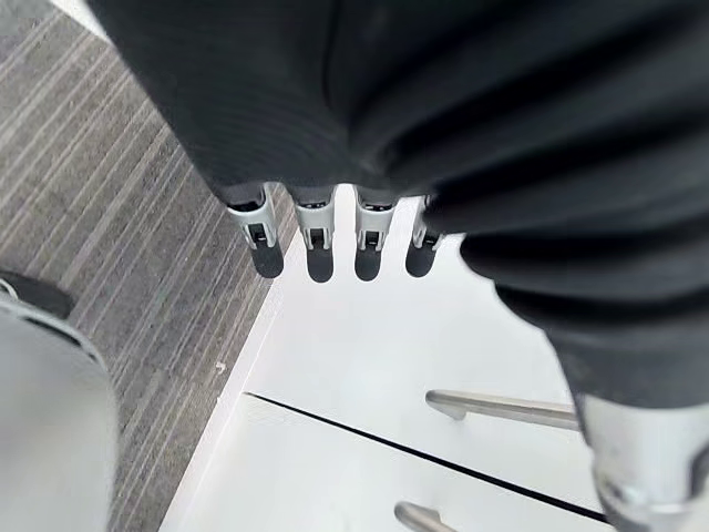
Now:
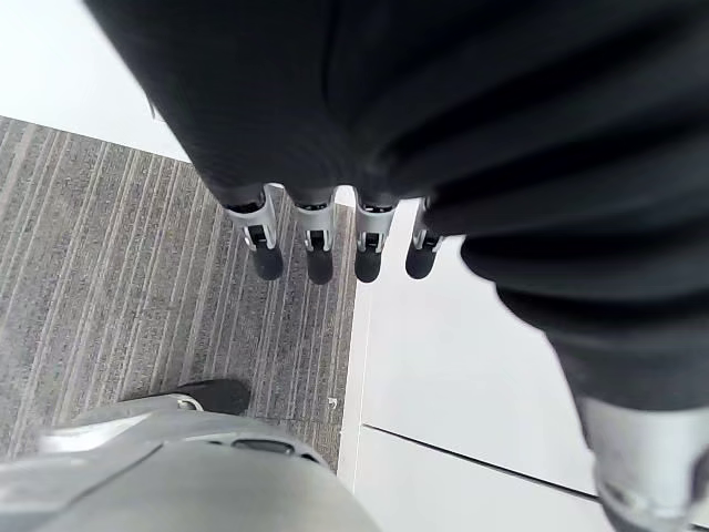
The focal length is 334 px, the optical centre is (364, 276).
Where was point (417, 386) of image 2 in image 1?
[315, 359]
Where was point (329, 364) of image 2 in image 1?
[229, 328]
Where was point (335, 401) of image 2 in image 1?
[222, 367]
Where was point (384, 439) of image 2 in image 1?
[263, 407]
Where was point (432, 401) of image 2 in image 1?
[326, 374]
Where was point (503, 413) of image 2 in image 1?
[388, 387]
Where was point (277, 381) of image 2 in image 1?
[167, 329]
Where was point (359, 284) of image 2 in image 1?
[286, 260]
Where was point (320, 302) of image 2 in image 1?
[240, 266]
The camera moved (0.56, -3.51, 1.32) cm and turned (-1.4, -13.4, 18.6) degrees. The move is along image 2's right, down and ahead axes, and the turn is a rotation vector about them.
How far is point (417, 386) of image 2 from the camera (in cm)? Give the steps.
Match in image 1: (315, 359)
Lens distortion: small
With the camera's turn undone = (315, 359) rotated by (1.4, 13.4, -18.6) degrees = (420, 349)
Shift in y = 349 - 386 = -37 px
Pixels from centre = 349 - 276 = 73 px
Depth = (focal length · move down - pixels from centre · move ahead) / shift = (334 · (-3.51) - 73 · 1.32) / (-37) = (-1172.34 - 96.36) / (-37) = -1268.7 / (-37) = 34.3 cm
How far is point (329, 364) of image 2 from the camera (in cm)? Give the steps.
Match in image 1: (229, 328)
Lens distortion: small
With the camera's turn undone = (229, 328) rotated by (1.4, 13.4, -18.6) degrees = (333, 343)
Shift in y = 343 - 364 = -21 px
Pixels from centre = 343 - 276 = 67 px
Depth = (focal length · move down - pixels from centre · move ahead) / shift = (334 · (-3.51) - 67 · 1.32) / (-21) = (-1172.34 - 88.44) / (-21) = -1260.78 / (-21) = 60.0 cm
